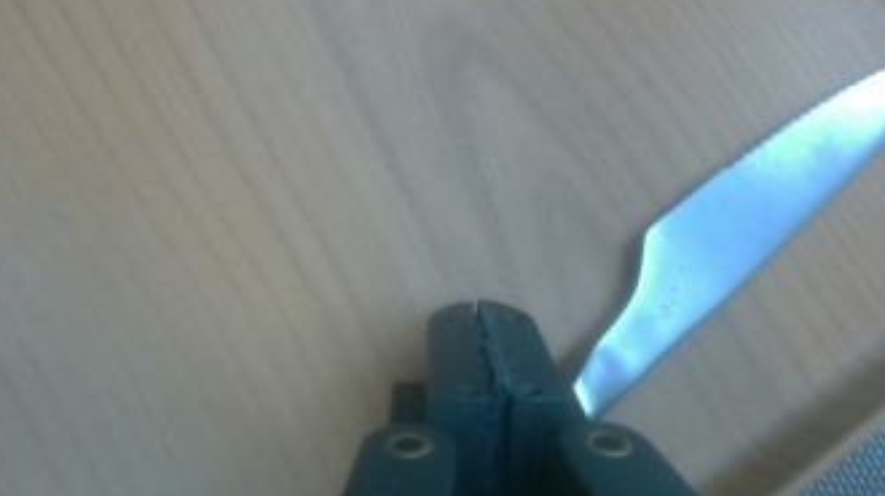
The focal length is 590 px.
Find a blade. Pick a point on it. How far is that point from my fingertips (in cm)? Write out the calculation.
Where the fingertips would meet: at (468, 342), depth: about 11.2 cm
Blade: at (781, 175), depth: about 13.1 cm
Forward = object depth - fingertip depth = 13.1 - 11.2 = 1.9 cm
Right of the fingertips: about 7.3 cm
Down from the fingertips: about -3.7 cm
Total distance = sqrt(forward^2 + right^2 + down^2) = sqrt(1.9^2 + 7.3^2 + (-3.7)^2) = 8.4 cm
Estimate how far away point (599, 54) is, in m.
0.128
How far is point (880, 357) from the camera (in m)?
0.130
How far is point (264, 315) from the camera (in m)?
0.112
